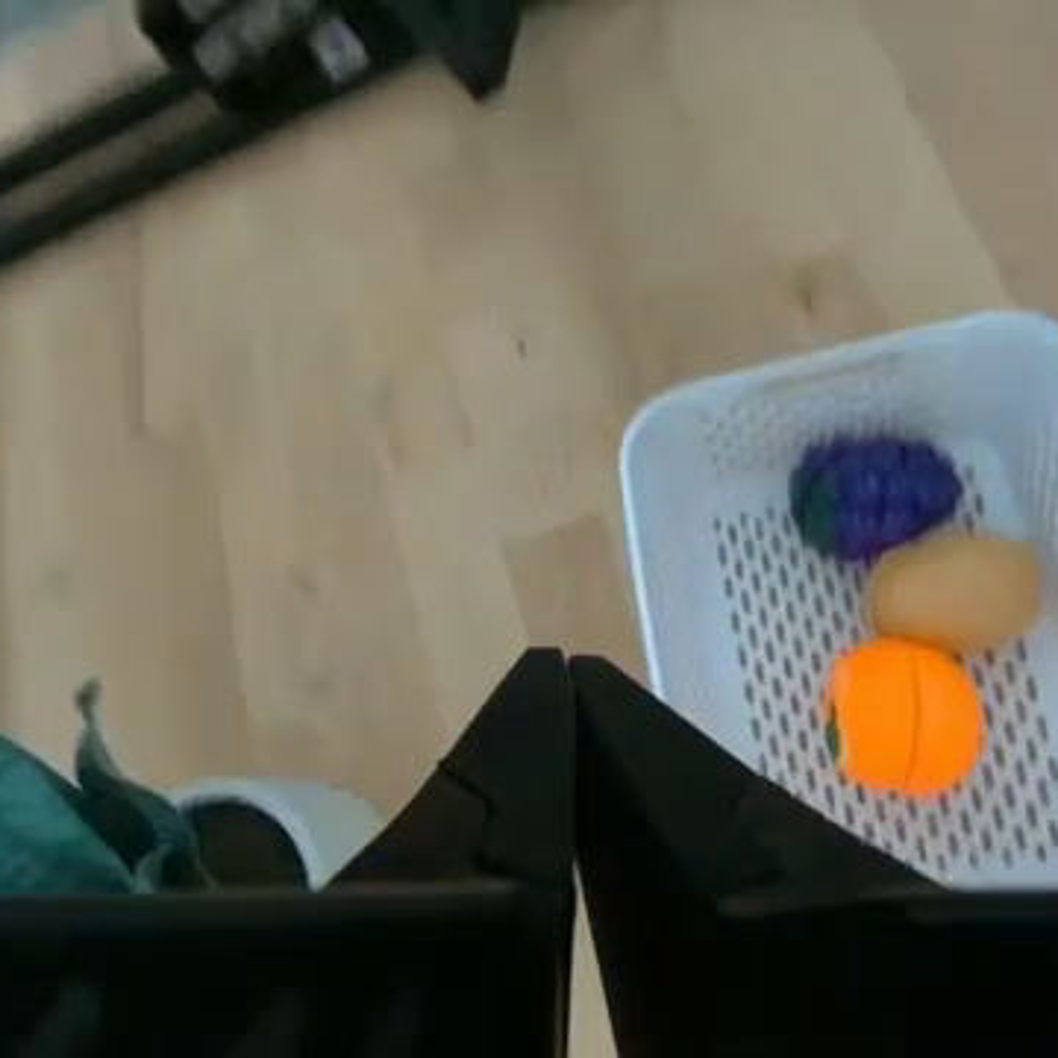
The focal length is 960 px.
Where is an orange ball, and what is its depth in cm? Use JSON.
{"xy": [903, 695], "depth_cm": 31.2}
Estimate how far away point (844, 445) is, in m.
0.347
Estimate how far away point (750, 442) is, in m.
0.360
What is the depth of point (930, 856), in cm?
34.0
